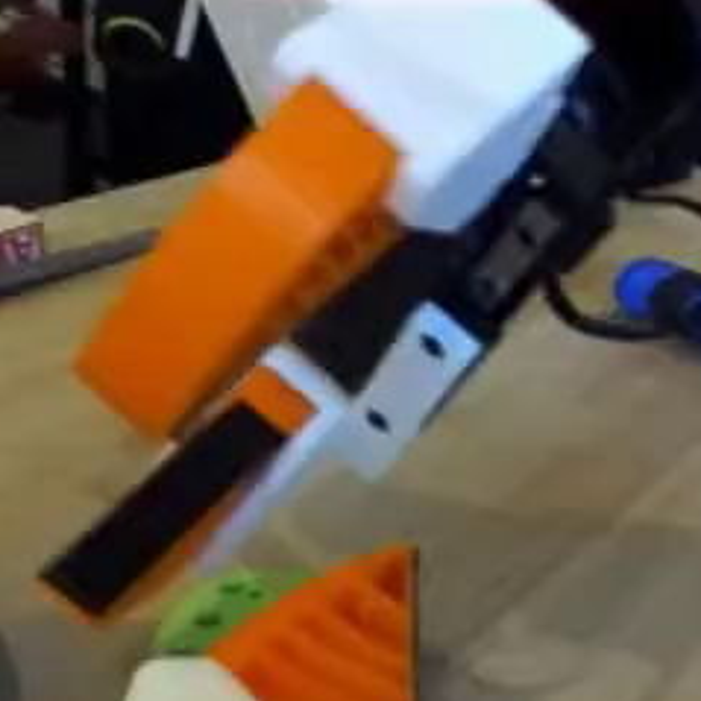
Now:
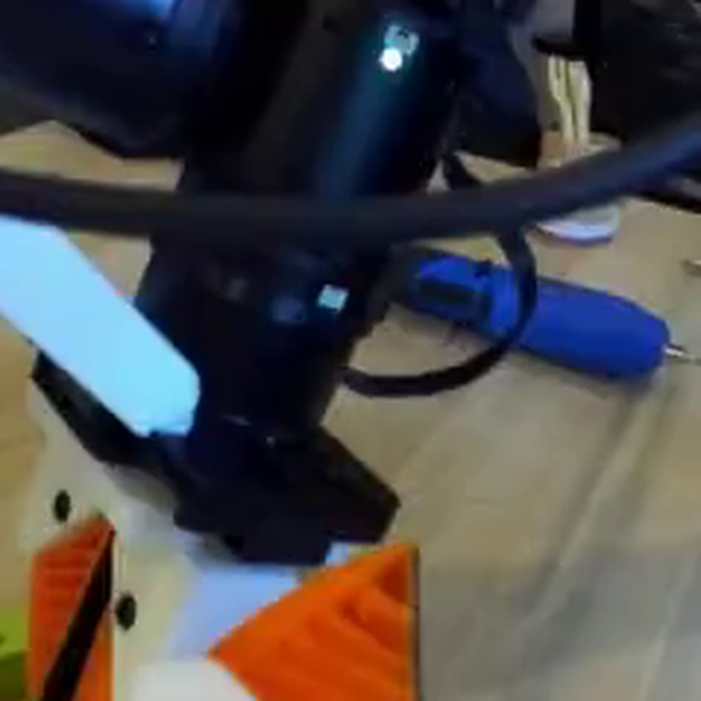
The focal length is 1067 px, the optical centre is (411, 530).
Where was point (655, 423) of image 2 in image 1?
out of view
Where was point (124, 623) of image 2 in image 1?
hidden
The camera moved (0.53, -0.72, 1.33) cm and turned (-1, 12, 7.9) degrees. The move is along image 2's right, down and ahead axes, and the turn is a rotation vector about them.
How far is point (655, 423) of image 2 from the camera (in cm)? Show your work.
In image 1: out of view, so can't triangulate
Depth ≈ 59.5 cm
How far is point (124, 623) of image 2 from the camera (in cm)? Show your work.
In image 1: hidden, so can't triangulate
Depth ≈ 27.6 cm
